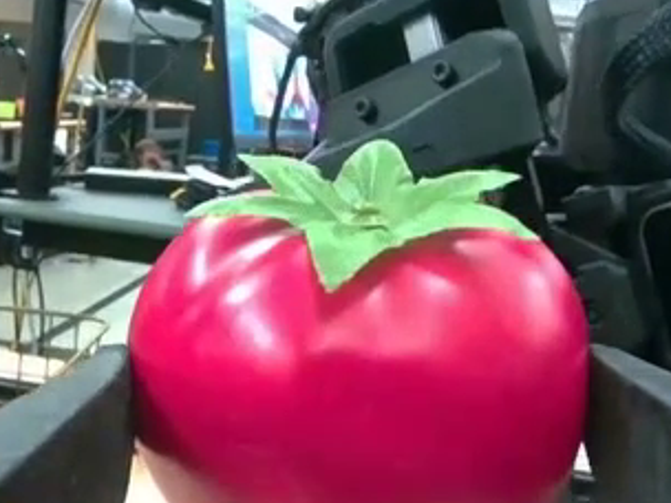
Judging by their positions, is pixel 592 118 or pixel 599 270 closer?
pixel 599 270

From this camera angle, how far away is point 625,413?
0.094 m

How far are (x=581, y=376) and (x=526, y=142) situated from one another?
0.240 ft

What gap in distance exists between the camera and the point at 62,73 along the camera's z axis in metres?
1.034

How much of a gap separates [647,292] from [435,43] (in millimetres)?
82

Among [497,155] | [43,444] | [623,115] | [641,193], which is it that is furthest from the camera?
[623,115]

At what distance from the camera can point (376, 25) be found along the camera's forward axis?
197mm

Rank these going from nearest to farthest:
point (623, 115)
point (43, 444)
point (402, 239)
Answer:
point (43, 444) → point (402, 239) → point (623, 115)

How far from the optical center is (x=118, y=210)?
105.4 cm

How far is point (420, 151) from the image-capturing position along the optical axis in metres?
0.157

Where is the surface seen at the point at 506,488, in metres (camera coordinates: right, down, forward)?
(0.022, 0.030, 0.093)

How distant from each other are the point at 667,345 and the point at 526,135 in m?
0.064

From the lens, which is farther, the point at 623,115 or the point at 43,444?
the point at 623,115

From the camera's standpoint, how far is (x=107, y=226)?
1.010 m

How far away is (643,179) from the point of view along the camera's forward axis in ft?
0.732

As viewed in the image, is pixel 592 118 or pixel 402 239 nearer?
pixel 402 239

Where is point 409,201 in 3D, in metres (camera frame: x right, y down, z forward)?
(0.010, -0.007, 0.102)

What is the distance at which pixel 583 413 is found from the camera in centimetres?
10.2

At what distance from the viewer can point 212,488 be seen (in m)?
0.094

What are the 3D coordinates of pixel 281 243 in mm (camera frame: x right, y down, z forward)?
(-7, -1, 96)

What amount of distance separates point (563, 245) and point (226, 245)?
0.110 meters

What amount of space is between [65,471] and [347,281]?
1.57 inches

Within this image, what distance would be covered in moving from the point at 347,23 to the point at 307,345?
13.6 cm
